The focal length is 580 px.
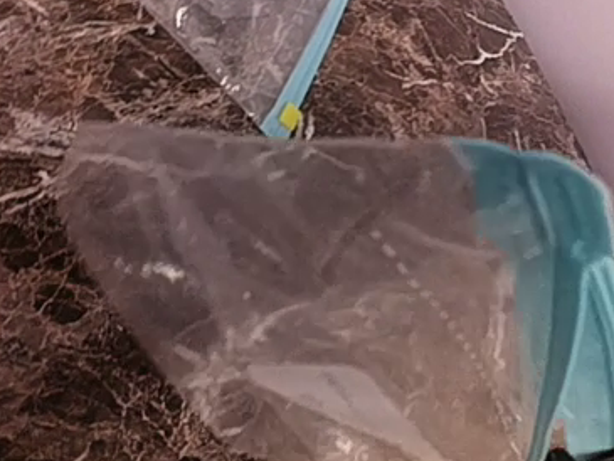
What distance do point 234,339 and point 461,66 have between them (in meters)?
0.33

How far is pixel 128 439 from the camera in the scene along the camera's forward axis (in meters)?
0.20

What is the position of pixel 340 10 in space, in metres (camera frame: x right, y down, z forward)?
(0.021, -0.146, 0.366)

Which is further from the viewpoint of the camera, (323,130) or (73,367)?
(323,130)

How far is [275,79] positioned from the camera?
303 mm

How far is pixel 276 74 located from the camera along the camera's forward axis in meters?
0.30

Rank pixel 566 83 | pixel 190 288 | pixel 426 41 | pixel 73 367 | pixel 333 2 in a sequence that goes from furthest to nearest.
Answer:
pixel 566 83 → pixel 426 41 → pixel 333 2 → pixel 190 288 → pixel 73 367

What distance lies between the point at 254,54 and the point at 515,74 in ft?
1.08

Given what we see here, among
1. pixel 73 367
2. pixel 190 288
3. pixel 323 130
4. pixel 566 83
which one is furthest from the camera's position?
pixel 566 83

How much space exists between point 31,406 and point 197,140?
0.457ft

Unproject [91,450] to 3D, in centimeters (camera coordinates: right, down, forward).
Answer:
(-7.8, 7.9, 18.9)

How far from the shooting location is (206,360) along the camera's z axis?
0.23 meters

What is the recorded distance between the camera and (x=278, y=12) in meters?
0.32

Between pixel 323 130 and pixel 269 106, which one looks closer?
pixel 269 106

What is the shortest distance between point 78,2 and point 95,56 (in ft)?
0.10

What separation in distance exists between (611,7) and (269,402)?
589mm

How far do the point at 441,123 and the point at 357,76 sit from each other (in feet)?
0.27

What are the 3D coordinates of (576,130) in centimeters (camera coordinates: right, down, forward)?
(32.3, -11.7, 63.4)

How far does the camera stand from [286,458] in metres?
0.24

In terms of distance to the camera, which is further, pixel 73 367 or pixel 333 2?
pixel 333 2

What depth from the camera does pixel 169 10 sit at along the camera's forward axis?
274mm

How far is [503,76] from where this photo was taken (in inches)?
19.72

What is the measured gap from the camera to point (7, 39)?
217mm
